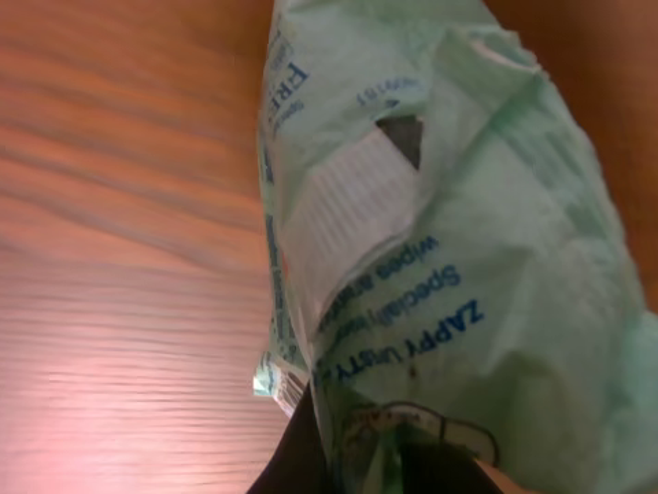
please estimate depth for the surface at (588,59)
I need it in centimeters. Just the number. 22.3
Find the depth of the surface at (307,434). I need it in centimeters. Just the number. 6.6
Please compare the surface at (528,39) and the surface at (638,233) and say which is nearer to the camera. surface at (528,39)
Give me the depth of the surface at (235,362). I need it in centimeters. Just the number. 20.3
